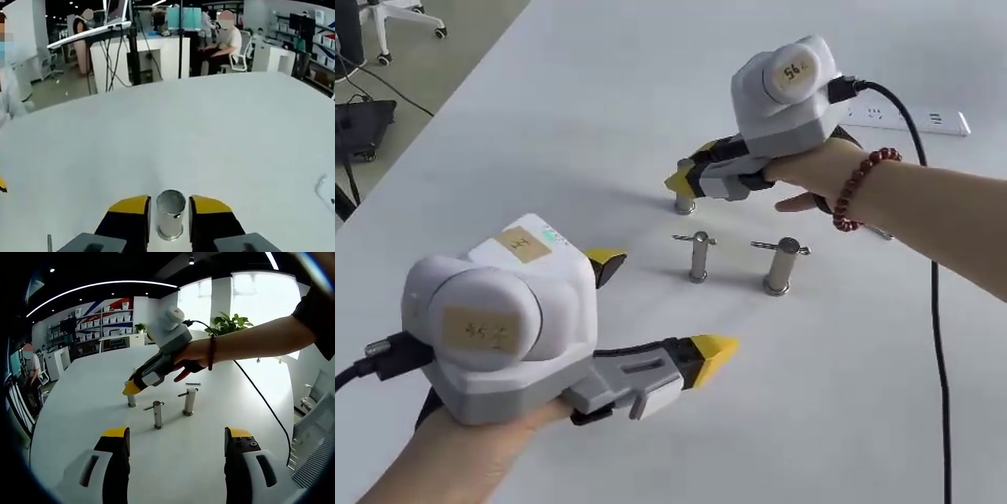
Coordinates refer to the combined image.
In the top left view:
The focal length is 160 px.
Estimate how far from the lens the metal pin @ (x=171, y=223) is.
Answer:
Around 108 millimeters
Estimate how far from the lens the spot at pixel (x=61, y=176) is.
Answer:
Around 186 millimeters
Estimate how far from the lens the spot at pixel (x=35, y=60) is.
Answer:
Around 2565 millimeters
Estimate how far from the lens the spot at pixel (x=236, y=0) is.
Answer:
Around 3966 millimeters
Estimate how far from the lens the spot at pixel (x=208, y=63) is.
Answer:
Around 2147 millimeters
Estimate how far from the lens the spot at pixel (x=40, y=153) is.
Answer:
Around 217 millimeters
